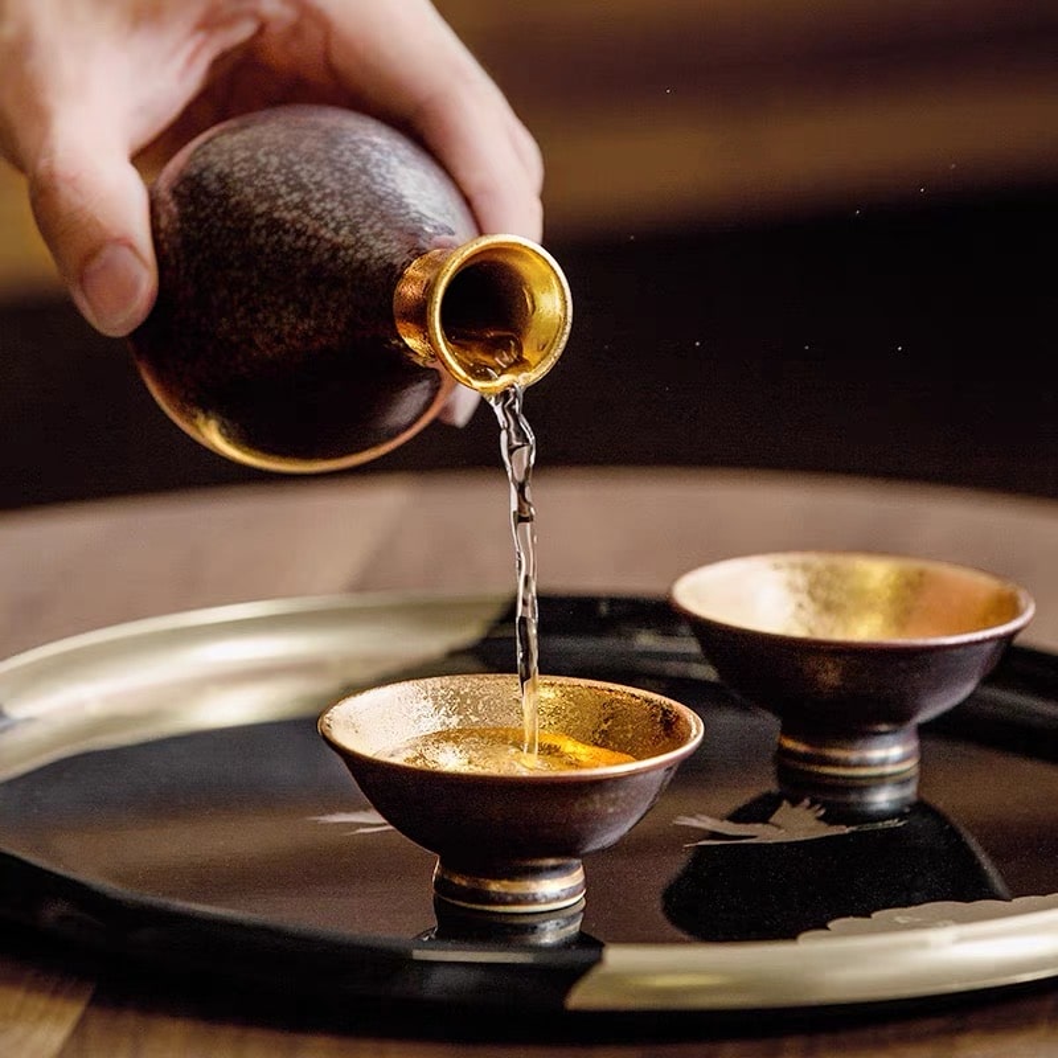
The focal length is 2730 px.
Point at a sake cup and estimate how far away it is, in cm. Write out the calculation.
Position in the image: (523, 806)
Opposite edges: (351, 774), (668, 782)
Size in the image = √((668 − 351)² + (782 − 774)²) = 317 px
Actual size ≈ 6.6 cm
Depth = focal length × actual size ÷ size in the image = 2730 × 6.6 ÷ 317 = 56.8 cm
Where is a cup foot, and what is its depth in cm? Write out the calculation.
Position in the image: (512, 886)
Opposite edges: (434, 888), (583, 885)
Size in the image = √((583 − 434)² + (888 − 885)²) = 149 px
Actual size ≈ 3.1 cm
Depth = focal length × actual size ÷ size in the image = 2730 × 3.1 ÷ 149 = 56.8 cm
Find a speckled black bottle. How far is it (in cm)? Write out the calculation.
Position in the image: (324, 288)
Opposite edges: (162, 288), (566, 292)
Size in the image = √((566 − 162)² + (292 − 288)²) = 404 px
Actual size ≈ 10.2 cm
Depth = focal length × actual size ÷ size in the image = 2730 × 10.2 ÷ 404 = 68.9 cm
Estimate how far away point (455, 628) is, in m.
0.794
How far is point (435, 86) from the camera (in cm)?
78.8
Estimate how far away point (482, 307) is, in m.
0.678
